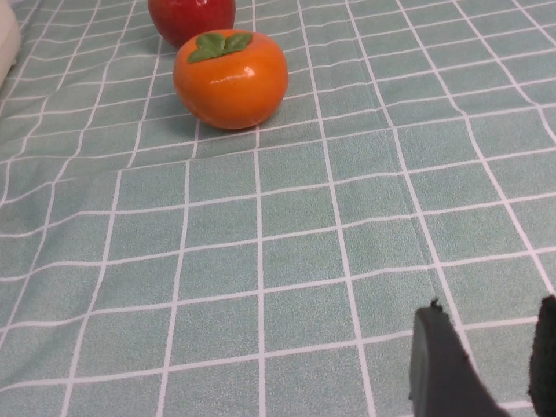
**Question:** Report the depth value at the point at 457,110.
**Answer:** approximately 373 mm

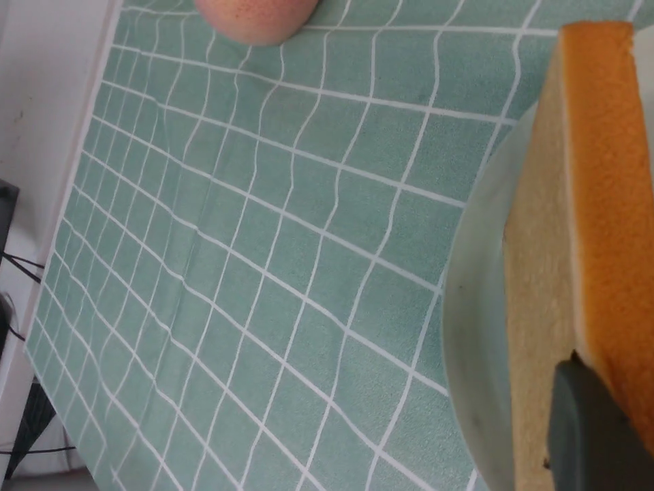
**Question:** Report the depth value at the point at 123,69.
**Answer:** approximately 700 mm

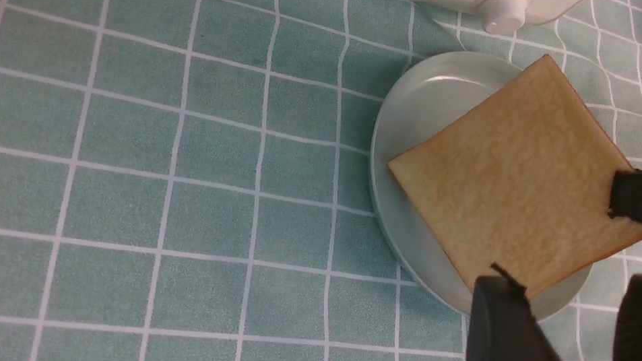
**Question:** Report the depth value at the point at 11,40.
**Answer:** approximately 310 mm

